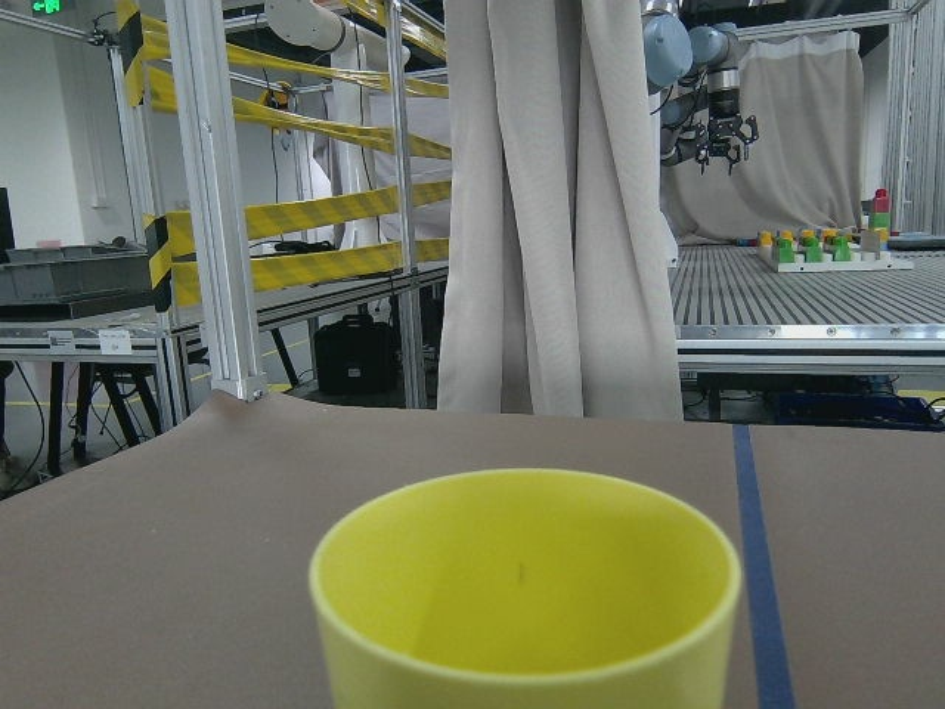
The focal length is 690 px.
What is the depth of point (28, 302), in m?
1.60
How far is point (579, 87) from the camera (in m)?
0.97
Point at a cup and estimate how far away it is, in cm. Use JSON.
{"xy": [490, 590], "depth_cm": 16.4}
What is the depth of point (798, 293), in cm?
132.6
